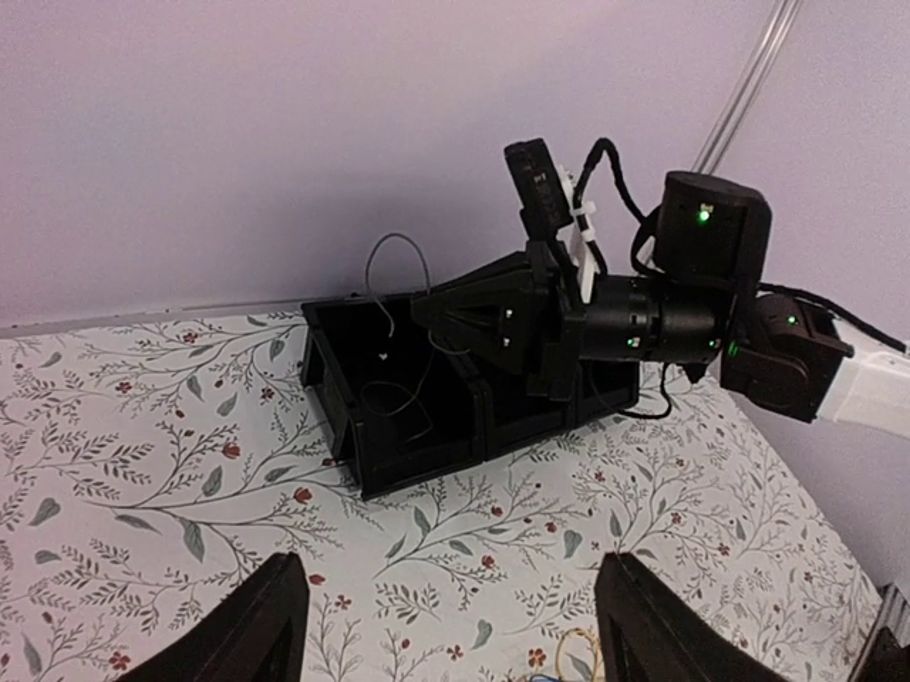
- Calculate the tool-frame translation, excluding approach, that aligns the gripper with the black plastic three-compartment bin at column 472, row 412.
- 1.8 centimetres to the right; 15.4 centimetres down
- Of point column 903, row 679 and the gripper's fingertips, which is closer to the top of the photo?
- the gripper's fingertips
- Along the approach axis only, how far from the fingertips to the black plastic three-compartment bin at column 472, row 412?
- 28.6 centimetres
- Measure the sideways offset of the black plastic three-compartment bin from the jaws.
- 1.8 centimetres to the right
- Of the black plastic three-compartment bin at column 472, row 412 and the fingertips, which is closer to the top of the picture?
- the black plastic three-compartment bin at column 472, row 412
